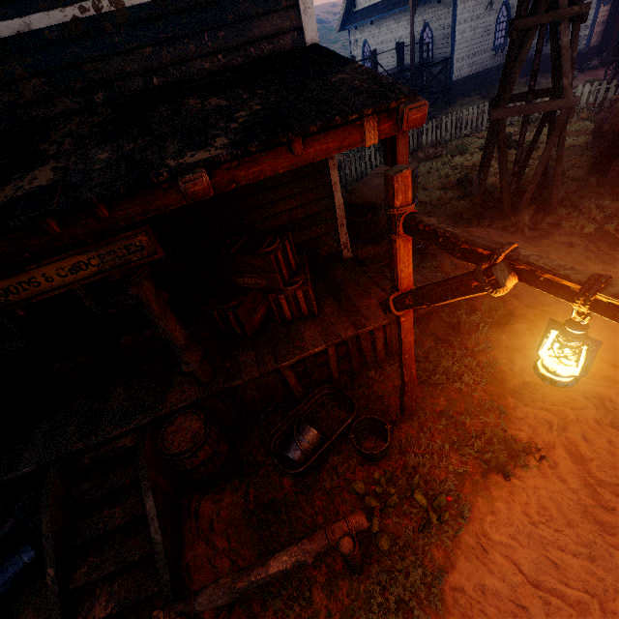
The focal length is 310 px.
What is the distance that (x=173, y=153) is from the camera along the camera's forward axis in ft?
8.30

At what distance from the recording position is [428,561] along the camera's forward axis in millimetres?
3191

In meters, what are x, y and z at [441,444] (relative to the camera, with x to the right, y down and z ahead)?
(1.67, 1.71, 3.92)

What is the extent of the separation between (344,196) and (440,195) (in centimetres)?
459

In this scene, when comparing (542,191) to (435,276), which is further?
(542,191)

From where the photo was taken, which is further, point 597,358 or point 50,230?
point 597,358

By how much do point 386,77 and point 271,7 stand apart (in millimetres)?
2041

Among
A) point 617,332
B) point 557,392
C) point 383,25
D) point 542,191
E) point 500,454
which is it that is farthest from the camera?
point 383,25

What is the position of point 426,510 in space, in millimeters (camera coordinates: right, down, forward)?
(1305, 2247, 3465)

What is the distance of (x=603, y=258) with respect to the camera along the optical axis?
19.6ft

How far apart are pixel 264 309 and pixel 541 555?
442 centimetres

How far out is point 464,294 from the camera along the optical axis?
206cm

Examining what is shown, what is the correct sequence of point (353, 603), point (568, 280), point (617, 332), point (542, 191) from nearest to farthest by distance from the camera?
point (568, 280) < point (353, 603) < point (617, 332) < point (542, 191)

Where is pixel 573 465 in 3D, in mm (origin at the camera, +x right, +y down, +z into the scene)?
(3027, 1794, 3555)

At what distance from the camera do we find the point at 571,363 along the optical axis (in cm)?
184

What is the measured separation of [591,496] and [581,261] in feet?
15.1

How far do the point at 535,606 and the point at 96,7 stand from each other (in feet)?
23.9

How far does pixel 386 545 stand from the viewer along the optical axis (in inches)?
125

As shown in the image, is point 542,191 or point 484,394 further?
point 542,191

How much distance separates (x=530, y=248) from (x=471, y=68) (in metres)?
19.3

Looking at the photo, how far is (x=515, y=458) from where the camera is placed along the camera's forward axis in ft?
12.0

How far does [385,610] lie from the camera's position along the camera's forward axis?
9.76 ft

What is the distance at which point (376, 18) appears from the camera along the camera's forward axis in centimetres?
2128
